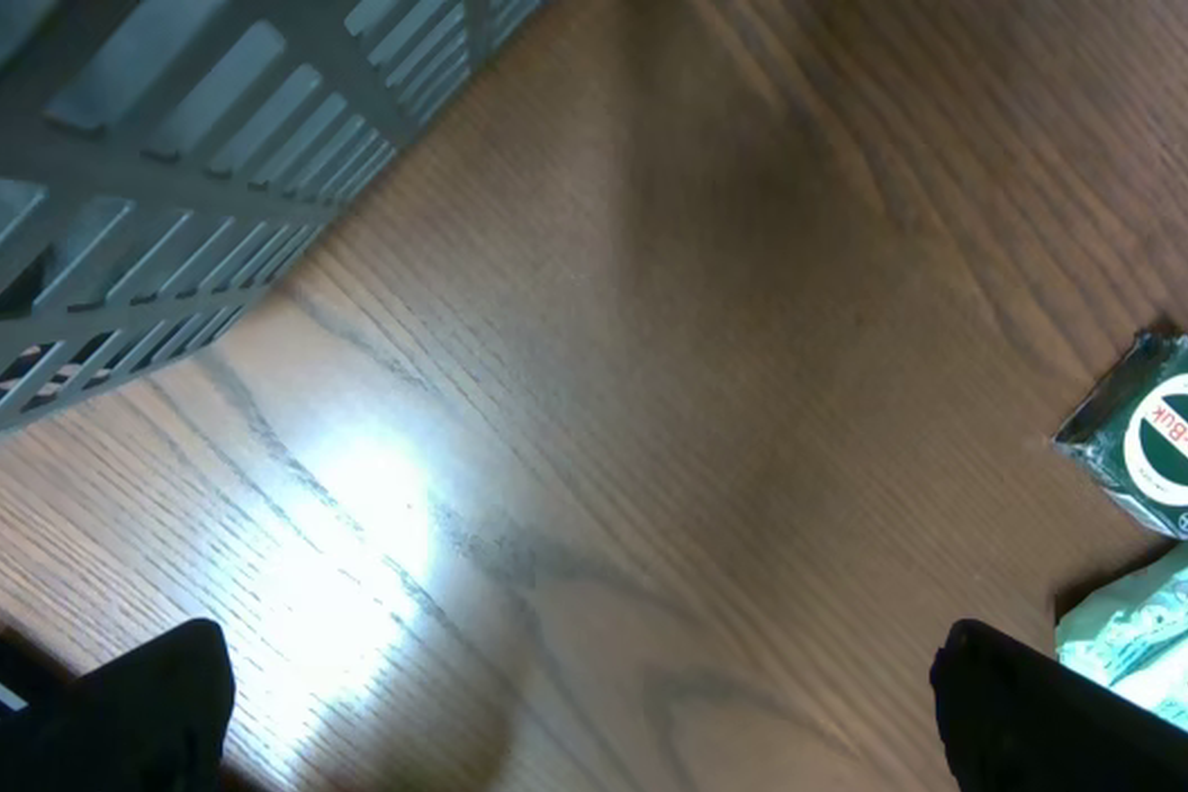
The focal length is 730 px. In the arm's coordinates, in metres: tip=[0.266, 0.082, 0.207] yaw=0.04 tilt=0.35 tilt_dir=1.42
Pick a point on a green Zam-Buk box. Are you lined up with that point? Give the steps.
Green Zam-Buk box: at (1168, 428)
Spot straight below the gripper: (541, 426)
Offset right in the picture ≈ 0.256 m
Offset up in the picture ≈ 0.003 m
Picture right, in the arm's axes = (cos(yaw), sin(yaw)) = (cos(0.04), sin(0.04)) = (0.999, 0.040)
Picture up, in the arm's axes = (-sin(yaw), cos(yaw)) = (-0.040, 0.999)
Move = offset right × picture right + offset up × picture up = 0.256 × (0.999, 0.040) + 0.003 × (-0.040, 0.999) = (0.256, 0.013) m
New position = tip + move = (0.266, 0.082) + (0.256, 0.013) = (0.522, 0.095) m
Length of the move = √(0.256² + 0.013²) = 0.256 m
Lined up (within 0.02 m)? 0.256 ≥ 0.02, so no
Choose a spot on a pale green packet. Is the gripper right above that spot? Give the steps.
Pale green packet: at (1159, 604)
Spot straight below the gripper: (541, 426)
Offset right in the picture ≈ 0.260 m
Offset up in the picture ≈ -0.072 m
Picture right, in the arm's axes = (cos(yaw), sin(yaw)) = (cos(0.04), sin(0.04)) = (0.999, 0.040)
Picture up, in the arm's axes = (-sin(yaw), cos(yaw)) = (-0.040, 0.999)
Move = offset right × picture right + offset up × picture up = 0.260 × (0.999, 0.040) + (-0.072) × (-0.040, 0.999) = (0.263, -0.062) m
New position = tip + move = (0.266, 0.082) + (0.263, -0.062) = (0.529, 0.020) m
Length of the move = √(0.263² + (-0.062)²) = 0.270 m
Lined up (within 0.02 m)? 0.270 ≥ 0.02, so no
